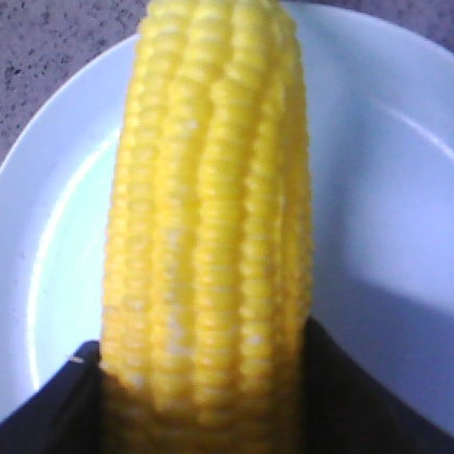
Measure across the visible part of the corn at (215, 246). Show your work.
Actual span ≈ 4.3 cm
Edges: (107, 245), (310, 248)
Span in pixels = √((310 - 107)² + (248 - 245)²) = 203 px
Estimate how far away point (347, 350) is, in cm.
14.4
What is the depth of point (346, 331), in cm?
14.7
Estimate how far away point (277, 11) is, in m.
0.111
